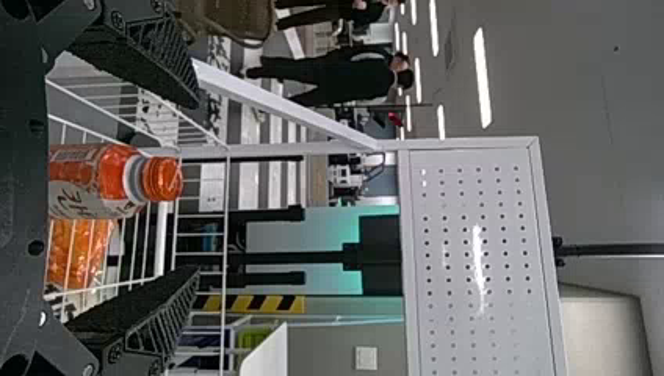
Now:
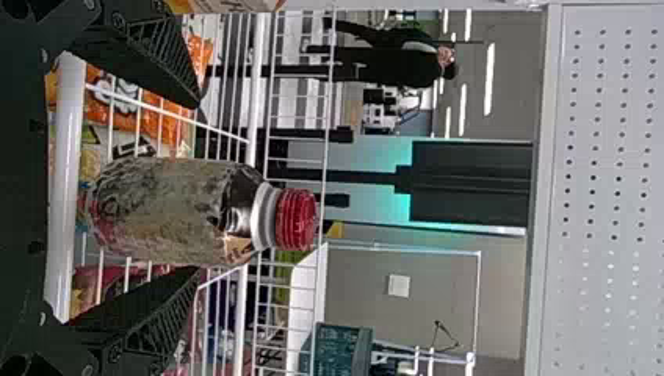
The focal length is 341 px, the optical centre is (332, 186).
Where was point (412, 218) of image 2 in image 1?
[365, 292]
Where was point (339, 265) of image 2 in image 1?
[302, 343]
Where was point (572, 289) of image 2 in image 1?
out of view
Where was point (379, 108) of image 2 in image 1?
[345, 169]
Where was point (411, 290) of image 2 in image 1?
[378, 362]
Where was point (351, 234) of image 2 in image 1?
[313, 308]
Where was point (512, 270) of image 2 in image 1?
hidden
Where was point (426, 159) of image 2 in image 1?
[372, 233]
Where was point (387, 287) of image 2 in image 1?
[355, 361]
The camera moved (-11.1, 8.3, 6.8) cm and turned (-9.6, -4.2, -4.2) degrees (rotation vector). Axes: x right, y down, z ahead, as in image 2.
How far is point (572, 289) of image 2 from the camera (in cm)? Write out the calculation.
Match in image 1: out of view, so can't triangulate
Estimated depth ≈ 36.8 cm
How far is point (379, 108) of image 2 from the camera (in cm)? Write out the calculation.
Match in image 1: (345, 169)
Lens distortion: small
Corrected for the turn = (345, 169) rotated by (9.6, 4.2, 4.2) degrees = (374, 112)
Shift in x = 374 − 379 = -5 px, too small to triangulate
Estimated depth ≈ 814.5 cm
